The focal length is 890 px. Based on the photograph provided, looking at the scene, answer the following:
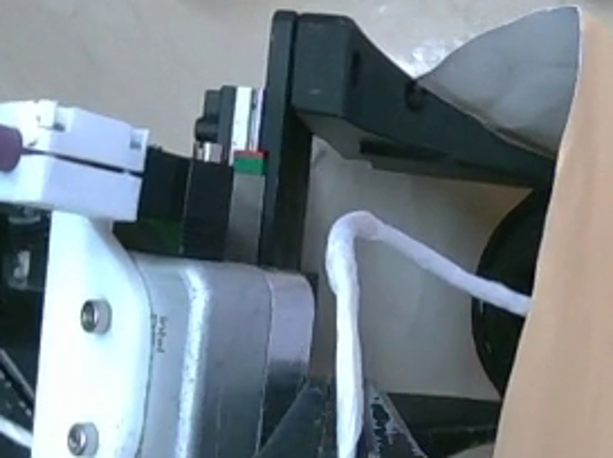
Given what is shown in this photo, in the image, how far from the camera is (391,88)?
0.706ft

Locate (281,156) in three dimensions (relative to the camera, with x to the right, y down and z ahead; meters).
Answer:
(-0.005, -0.015, 0.193)

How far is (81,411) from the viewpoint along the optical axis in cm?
14.3

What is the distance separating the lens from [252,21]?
0.576 meters

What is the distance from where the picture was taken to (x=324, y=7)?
0.559m

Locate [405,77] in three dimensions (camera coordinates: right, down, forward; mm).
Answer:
(25, -37, 222)

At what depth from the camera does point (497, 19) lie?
0.515 metres

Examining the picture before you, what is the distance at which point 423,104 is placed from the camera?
227mm

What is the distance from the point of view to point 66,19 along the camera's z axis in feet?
2.074

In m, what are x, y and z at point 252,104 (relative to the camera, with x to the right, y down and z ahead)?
(-0.012, -0.028, 0.201)

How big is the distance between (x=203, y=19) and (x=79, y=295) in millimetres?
467

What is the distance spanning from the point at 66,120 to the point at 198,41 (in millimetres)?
472

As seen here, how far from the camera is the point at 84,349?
0.145m

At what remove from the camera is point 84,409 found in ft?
0.468
